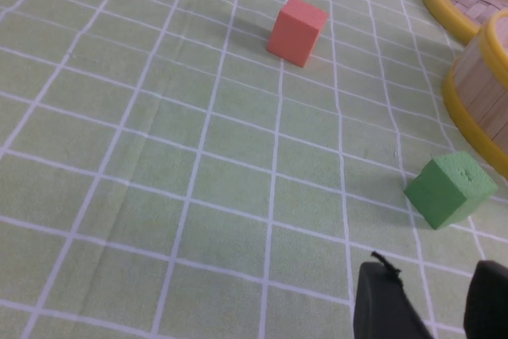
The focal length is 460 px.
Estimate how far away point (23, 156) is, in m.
0.238
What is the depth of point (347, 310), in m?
0.237
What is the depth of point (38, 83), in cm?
27.6
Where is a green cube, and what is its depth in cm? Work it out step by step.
Position in the image: (452, 186)
Endpoints: (420, 213), (478, 163)
Apparent span = sqrt((478 - 420)**2 + (213 - 163)**2) = 77 px
Actual span ~ 4.9 cm
Depth = focal length * actual span / apparent span = 460 * 4.9 / 77 = 29.3 cm
